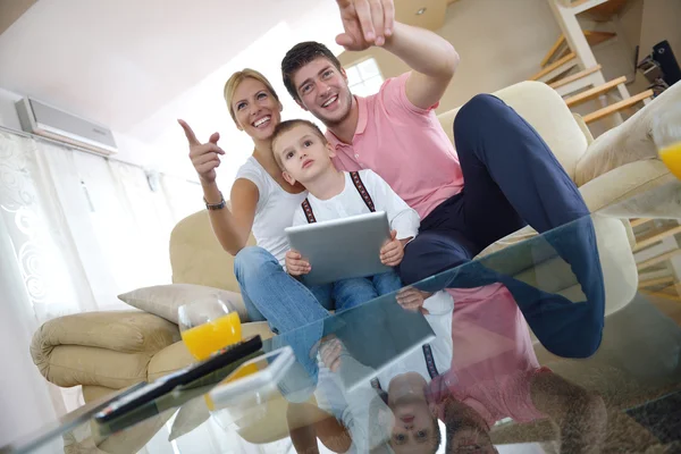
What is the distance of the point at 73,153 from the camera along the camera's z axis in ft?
9.14

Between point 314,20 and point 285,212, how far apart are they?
3.28 metres

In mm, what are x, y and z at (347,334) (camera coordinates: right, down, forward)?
(11, 160, 749)

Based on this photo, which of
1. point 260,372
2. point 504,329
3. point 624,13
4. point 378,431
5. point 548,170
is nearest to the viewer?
point 378,431

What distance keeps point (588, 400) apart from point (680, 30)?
16.0 ft

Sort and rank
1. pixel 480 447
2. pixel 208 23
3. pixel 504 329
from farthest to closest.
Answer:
pixel 208 23 > pixel 504 329 > pixel 480 447

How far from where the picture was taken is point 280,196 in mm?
1454

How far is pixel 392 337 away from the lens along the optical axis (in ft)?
2.15

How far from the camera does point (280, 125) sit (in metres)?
1.46

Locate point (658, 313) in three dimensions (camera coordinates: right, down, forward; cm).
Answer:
(30, 8, 47)

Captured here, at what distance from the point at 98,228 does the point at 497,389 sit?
281 centimetres

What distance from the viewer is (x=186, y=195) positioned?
3.91 metres

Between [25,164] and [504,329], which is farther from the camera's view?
[25,164]

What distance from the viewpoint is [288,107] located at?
4.43 m

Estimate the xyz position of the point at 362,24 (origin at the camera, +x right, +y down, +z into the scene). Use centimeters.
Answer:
(5, -42, 104)

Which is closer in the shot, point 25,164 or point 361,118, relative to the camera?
point 361,118

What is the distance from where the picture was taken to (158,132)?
3.51m

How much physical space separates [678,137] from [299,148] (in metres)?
0.92

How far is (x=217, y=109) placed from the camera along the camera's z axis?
3814 mm

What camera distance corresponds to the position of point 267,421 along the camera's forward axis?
1.74ft

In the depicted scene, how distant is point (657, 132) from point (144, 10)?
2.40m

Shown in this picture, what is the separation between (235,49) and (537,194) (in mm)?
3036

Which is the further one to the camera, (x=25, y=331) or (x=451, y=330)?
(x=25, y=331)
